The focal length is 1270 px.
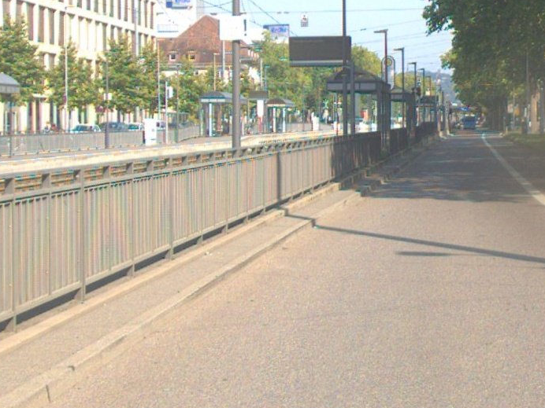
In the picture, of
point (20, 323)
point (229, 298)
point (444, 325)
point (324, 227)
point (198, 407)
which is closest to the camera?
point (198, 407)

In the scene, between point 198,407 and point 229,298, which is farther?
point 229,298

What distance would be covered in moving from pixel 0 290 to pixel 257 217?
10213 millimetres

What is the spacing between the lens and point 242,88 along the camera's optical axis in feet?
55.8

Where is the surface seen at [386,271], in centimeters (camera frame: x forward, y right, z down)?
(1364, 121, 69)

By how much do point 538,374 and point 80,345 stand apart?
9.66 feet

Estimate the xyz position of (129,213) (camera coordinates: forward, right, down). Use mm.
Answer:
(10884, -1193, 73)

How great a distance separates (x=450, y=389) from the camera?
299 inches

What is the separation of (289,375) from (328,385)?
0.46m

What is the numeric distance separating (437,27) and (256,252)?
41.1 meters

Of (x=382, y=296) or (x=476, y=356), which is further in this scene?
(x=382, y=296)

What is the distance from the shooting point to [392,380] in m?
7.87

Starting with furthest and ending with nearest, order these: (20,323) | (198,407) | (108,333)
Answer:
(108,333) → (20,323) → (198,407)

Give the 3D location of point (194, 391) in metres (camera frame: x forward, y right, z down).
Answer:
(7.54, -0.45, 1.03)

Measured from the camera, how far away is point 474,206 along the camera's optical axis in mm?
24420

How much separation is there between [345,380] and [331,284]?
457cm

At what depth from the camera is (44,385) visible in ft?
23.6

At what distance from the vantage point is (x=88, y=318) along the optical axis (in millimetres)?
9250

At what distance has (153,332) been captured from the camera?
9168mm

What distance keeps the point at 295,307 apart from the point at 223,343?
6.51 ft

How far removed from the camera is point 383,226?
64.3 feet

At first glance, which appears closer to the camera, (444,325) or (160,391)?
(160,391)

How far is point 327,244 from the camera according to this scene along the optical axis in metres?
16.5
